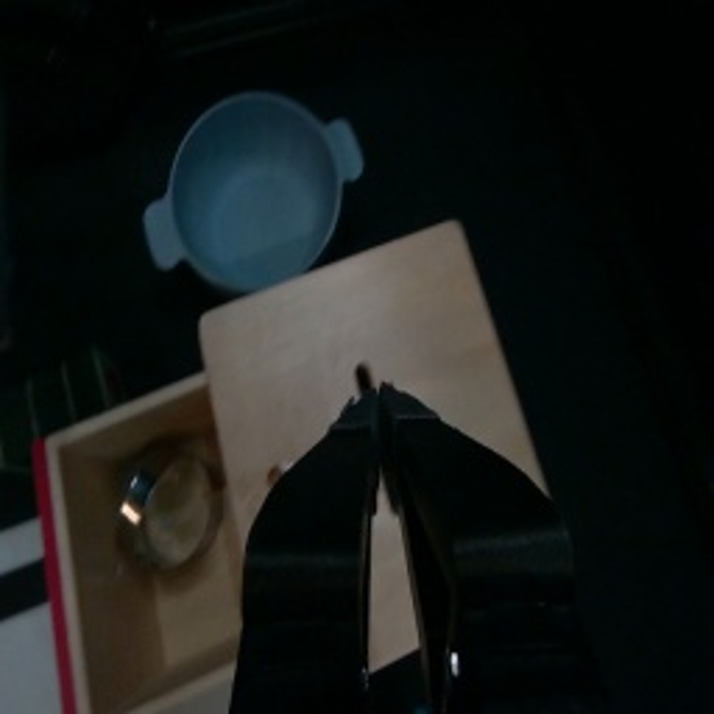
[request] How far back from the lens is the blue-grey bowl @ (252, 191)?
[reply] 34.8 cm
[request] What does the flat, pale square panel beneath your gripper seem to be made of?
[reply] It seems to be made of wood.
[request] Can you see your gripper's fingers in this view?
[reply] Yes
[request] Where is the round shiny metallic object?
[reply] Inside the open box
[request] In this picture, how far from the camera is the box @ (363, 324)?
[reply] 23.1 cm
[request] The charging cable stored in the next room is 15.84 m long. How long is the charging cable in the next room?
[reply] 15.84 m
